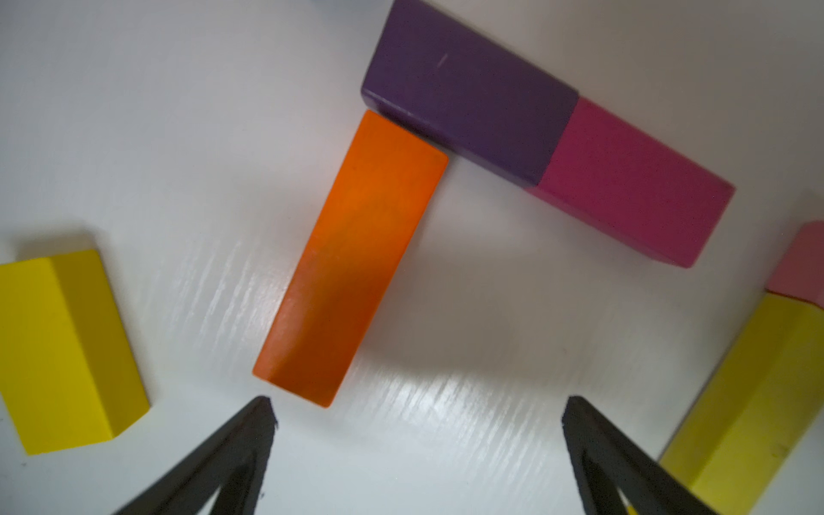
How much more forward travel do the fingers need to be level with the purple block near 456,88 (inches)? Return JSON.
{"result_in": 1.4}
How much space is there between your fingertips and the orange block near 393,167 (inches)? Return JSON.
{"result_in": 3.0}
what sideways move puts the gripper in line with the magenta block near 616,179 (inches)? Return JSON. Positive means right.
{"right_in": 2.6}
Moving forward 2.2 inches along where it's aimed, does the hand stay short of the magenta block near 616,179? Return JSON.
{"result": false}
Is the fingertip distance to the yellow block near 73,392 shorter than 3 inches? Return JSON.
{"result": false}
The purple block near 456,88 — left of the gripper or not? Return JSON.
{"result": false}
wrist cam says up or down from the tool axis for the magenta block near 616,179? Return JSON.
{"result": "up"}
